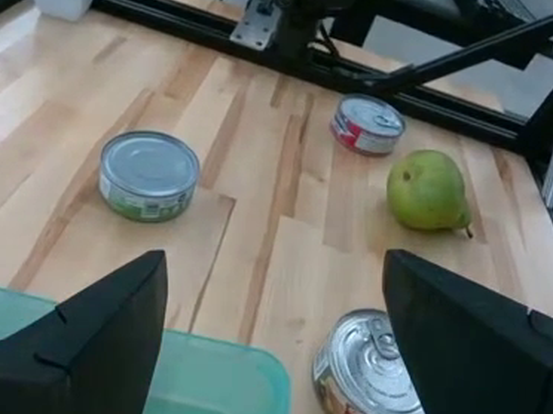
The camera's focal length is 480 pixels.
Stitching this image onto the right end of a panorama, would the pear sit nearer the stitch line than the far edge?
No.

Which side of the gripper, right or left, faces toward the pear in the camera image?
Right.

